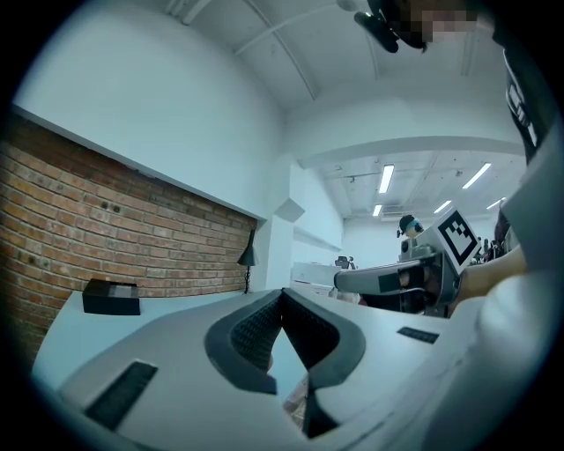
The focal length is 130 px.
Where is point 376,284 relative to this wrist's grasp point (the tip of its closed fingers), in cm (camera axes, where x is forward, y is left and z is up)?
(0.6, -9.3, -1.2)

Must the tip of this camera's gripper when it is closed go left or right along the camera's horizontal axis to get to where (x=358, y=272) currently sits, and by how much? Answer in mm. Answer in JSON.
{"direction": "right", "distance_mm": 77}

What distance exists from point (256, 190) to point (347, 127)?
1129 millimetres

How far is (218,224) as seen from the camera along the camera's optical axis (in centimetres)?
93.1

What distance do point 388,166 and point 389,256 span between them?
4.141 meters

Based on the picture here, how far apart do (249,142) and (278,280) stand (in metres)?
1.281

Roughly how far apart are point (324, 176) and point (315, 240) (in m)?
1.599

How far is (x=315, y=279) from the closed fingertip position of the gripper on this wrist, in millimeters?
1560

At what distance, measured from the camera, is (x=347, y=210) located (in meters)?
4.944

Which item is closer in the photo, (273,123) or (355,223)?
(273,123)

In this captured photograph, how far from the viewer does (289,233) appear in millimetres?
1421

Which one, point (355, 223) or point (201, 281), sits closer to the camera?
point (201, 281)

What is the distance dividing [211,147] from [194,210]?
1.391 ft

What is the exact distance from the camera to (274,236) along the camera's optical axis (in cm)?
119.9

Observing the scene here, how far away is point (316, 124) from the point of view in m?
1.298

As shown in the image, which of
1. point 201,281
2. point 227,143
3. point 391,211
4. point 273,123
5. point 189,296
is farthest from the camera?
point 391,211

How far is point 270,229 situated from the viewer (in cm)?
117.0

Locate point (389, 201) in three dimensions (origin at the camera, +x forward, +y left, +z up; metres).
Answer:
(4.045, -3.907, 0.811)

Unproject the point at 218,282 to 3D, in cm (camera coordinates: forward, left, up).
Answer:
(88.0, 47.2, -43.7)

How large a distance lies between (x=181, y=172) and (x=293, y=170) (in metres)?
0.982

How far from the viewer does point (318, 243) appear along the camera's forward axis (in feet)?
9.808

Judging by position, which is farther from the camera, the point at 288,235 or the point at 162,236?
the point at 288,235

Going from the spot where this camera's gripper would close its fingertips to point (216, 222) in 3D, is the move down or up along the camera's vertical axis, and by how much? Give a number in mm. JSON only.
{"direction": "up", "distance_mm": 61}

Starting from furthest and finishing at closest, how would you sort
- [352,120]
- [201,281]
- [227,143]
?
[352,120] > [227,143] > [201,281]

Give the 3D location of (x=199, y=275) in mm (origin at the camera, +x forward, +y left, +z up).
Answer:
(768, 548, -346)

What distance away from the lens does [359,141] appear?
3.322 feet

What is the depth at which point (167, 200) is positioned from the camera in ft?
2.047
